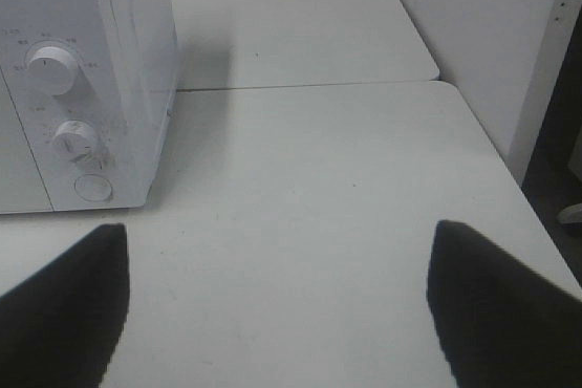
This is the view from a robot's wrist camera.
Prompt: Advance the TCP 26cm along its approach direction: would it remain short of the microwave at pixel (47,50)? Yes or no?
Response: Yes

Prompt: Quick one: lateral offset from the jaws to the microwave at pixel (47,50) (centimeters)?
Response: Left: 17.9cm

